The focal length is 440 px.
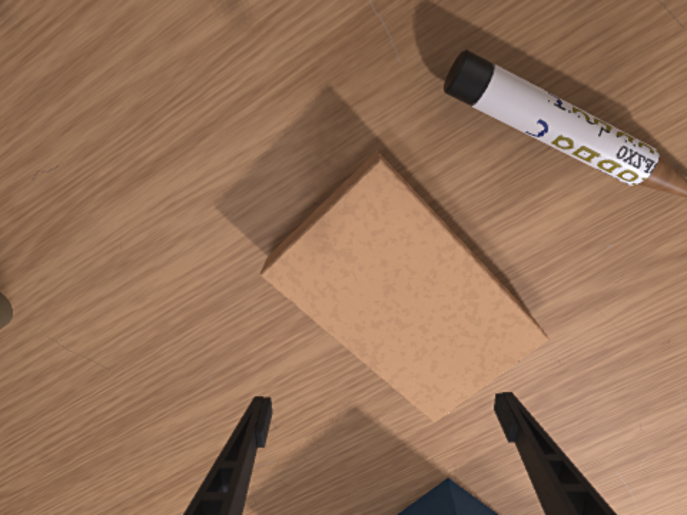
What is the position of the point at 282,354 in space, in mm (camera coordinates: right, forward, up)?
(-33, 240, -53)

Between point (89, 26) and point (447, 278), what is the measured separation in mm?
182

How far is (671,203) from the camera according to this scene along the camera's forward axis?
8.05 inches

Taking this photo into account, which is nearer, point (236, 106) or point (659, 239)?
point (236, 106)

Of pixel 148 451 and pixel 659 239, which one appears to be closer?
pixel 659 239

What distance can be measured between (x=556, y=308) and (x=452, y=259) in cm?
7.7

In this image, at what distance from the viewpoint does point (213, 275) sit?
0.22 meters

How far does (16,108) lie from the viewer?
19.3 centimetres

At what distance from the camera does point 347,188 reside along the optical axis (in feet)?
0.61

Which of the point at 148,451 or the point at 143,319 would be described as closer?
the point at 143,319

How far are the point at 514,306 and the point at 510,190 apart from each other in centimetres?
5.5

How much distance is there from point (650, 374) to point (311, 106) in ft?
0.78

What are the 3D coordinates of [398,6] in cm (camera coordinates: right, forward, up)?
(2.3, 17.5, 10.1)

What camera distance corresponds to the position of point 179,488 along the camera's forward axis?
0.919 ft

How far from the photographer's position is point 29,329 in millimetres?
236

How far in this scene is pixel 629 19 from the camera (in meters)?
0.17

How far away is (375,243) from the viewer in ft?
0.63
